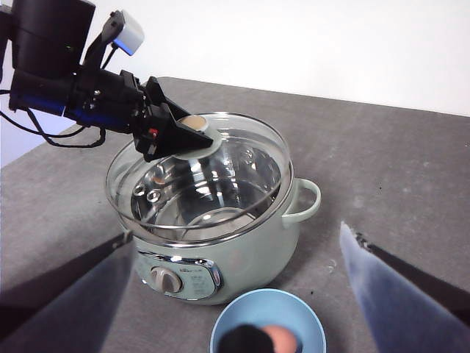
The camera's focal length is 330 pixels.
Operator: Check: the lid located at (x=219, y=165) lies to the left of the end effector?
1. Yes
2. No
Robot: 1. Yes
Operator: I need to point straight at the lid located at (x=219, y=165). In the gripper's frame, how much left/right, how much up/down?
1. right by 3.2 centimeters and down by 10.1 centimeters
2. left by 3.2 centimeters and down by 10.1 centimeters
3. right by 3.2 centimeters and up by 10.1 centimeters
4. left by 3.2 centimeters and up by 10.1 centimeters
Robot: 2. left by 3.2 centimeters and down by 10.1 centimeters
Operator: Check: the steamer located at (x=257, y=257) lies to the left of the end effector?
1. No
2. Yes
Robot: 1. No
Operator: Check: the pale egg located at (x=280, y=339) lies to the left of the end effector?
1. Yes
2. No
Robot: 2. No
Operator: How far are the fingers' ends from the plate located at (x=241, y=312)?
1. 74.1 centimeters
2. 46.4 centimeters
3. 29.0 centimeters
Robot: 3. 29.0 centimeters
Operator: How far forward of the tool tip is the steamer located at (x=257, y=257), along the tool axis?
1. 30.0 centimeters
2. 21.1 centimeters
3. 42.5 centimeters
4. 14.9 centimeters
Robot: 2. 21.1 centimeters
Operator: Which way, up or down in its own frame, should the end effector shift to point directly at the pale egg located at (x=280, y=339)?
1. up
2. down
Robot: 2. down
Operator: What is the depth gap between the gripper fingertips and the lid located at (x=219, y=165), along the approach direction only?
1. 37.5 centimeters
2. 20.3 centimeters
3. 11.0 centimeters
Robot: 1. 37.5 centimeters
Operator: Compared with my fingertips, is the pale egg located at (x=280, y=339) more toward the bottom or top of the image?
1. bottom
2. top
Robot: 1. bottom
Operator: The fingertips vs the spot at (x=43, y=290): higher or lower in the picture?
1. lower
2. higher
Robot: 2. higher
